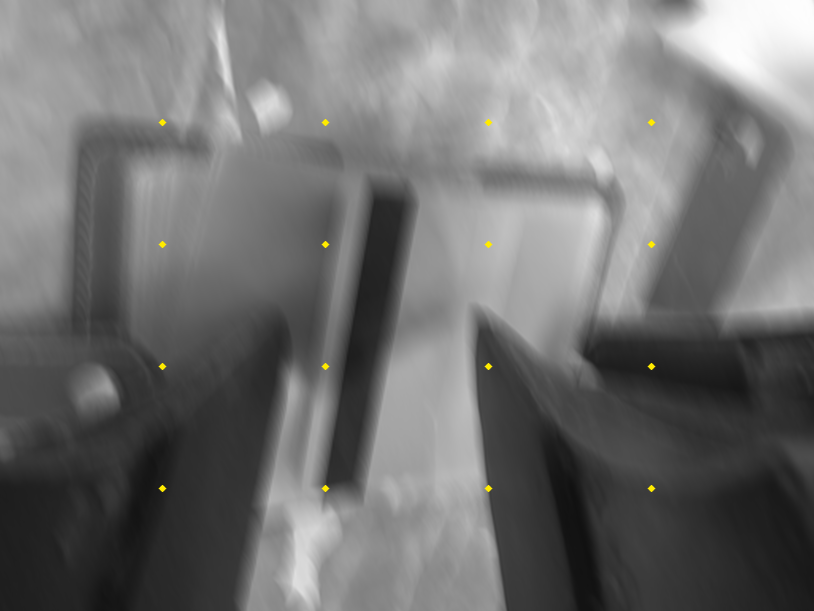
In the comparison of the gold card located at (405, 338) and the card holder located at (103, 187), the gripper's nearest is the gold card.
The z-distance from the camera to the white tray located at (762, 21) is 158 mm.
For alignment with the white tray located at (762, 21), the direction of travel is right.
